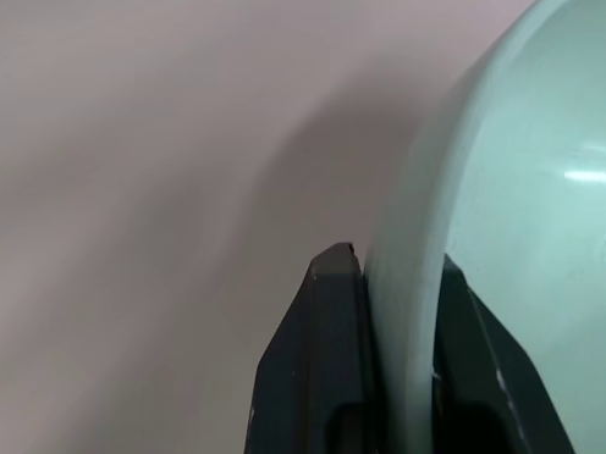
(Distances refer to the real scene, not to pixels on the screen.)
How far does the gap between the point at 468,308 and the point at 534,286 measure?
8.0cm

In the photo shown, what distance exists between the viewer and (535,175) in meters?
0.129

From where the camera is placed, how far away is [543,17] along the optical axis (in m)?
0.065

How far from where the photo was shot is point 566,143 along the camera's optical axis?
0.129 meters

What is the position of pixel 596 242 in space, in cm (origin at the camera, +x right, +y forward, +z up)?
(8.7, 13.9, -0.5)

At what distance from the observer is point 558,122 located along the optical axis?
124 millimetres

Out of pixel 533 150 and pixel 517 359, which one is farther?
pixel 533 150

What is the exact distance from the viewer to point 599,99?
12.1 centimetres

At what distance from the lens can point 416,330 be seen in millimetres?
63

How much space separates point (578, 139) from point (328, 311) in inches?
4.00

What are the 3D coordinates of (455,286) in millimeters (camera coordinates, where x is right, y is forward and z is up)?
(22, 71, -9)

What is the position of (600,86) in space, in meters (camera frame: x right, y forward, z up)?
(0.075, 0.116, 0.036)

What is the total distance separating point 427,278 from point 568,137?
9.2 centimetres

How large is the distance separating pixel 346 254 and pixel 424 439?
3.1 centimetres

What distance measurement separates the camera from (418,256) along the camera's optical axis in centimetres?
6.4

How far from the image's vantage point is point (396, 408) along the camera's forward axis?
0.064m

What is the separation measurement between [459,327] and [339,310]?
0.017 m

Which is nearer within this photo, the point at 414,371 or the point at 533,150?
the point at 414,371

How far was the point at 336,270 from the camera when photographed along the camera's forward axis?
3.01 inches
